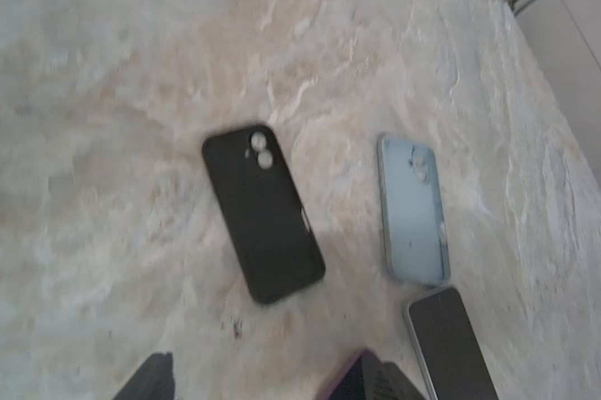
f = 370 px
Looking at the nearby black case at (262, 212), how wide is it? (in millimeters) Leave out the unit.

76

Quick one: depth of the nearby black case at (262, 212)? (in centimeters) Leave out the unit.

34.1

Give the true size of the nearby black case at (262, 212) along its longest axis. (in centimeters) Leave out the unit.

15.0

